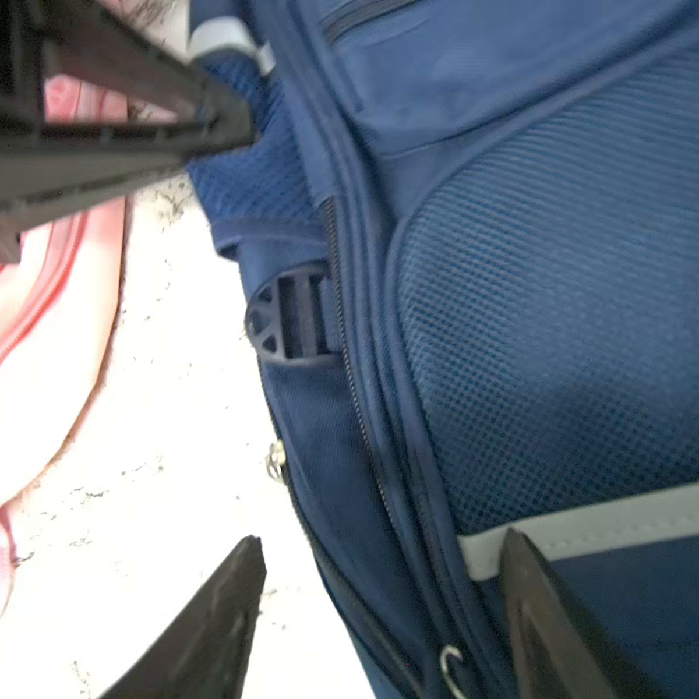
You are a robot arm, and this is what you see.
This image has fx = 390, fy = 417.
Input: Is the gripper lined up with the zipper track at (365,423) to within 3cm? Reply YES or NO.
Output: YES
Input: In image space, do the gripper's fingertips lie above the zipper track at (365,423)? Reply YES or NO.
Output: NO.
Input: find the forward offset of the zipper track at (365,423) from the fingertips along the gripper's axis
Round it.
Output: 0.04m in the pointing direction.
